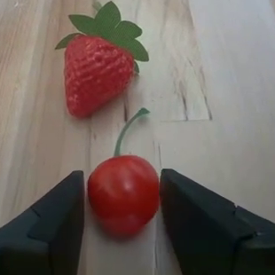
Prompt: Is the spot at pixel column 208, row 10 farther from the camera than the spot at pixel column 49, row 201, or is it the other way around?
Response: The spot at pixel column 208, row 10.

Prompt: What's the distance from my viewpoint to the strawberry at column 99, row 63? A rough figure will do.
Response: 11 cm.

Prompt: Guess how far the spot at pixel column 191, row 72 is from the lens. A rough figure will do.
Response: 14 cm.

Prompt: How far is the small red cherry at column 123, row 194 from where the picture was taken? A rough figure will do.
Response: 9 cm.

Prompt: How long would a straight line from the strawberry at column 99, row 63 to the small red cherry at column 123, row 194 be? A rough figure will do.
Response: 5 cm.

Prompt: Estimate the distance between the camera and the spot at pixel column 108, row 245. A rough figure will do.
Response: 10 cm.

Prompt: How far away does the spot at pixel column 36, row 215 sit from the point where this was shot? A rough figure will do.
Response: 7 cm.

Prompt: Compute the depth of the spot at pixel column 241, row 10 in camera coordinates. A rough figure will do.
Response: 17 cm.

